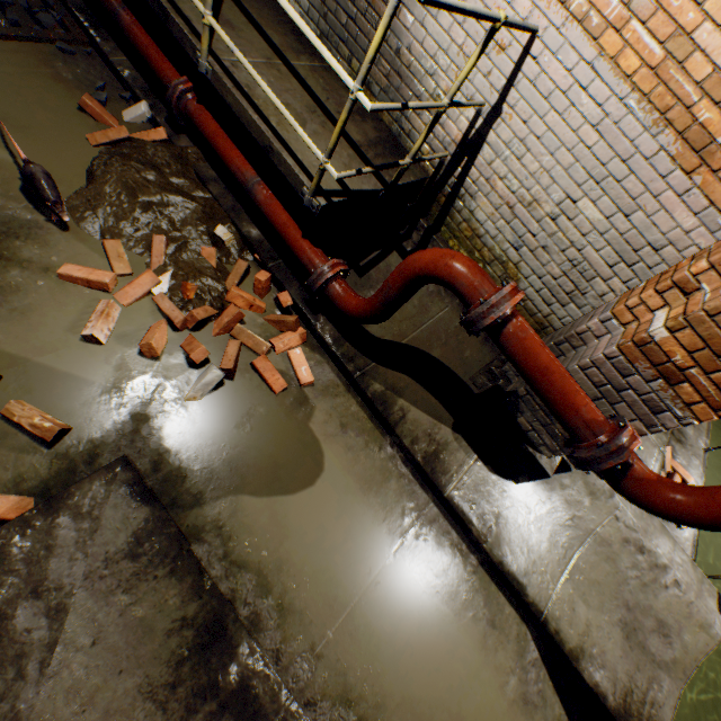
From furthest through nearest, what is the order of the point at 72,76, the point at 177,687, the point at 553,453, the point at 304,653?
the point at 72,76, the point at 553,453, the point at 304,653, the point at 177,687

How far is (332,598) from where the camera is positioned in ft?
7.97

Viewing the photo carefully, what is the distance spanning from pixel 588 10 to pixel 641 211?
1.27 metres

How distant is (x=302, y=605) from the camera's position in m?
2.33

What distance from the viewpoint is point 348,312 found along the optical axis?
2889 mm

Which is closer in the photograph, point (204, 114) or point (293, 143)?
point (293, 143)

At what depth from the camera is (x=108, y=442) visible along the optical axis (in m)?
2.23

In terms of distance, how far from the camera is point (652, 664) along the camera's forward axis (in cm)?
319

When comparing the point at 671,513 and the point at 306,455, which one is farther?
the point at 306,455

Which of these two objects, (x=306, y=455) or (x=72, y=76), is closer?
(x=306, y=455)

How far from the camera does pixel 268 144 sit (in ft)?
8.62

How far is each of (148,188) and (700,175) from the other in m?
3.87

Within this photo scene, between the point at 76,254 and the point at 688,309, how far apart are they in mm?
4027

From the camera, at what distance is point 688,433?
5.29 metres

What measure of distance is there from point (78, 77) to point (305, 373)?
343 centimetres

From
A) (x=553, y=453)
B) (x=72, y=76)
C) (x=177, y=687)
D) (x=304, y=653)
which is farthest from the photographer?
(x=72, y=76)

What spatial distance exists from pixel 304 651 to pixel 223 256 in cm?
300

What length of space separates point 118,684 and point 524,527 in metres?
3.02

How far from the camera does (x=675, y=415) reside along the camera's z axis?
7.57 feet

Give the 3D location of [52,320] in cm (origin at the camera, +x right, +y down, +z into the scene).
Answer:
(-202, -26, 237)

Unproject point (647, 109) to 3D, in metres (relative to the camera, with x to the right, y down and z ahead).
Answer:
(1.78, -1.56, 2.24)

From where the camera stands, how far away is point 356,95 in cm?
197

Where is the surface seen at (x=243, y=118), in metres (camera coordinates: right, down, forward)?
(-0.87, -1.79, 2.68)
